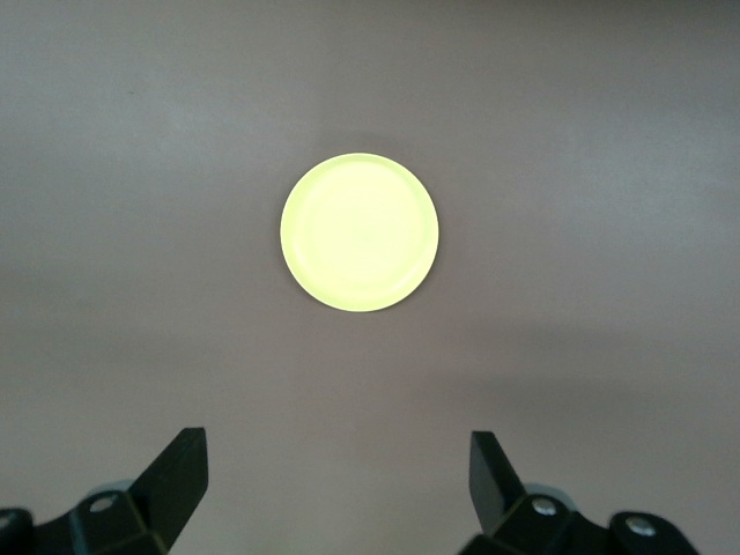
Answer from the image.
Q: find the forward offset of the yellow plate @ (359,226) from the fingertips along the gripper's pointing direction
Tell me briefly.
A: Estimated 38.3 centimeters.
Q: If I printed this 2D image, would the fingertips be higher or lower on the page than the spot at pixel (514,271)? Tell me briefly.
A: In the 2D image, the fingertips appear lower than the spot at pixel (514,271).
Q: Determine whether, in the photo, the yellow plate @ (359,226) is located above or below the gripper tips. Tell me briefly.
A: The yellow plate @ (359,226) appears above the gripper tips in the photo.
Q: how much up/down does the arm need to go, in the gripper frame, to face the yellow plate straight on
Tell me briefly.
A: Estimate: 8.0 centimeters up.
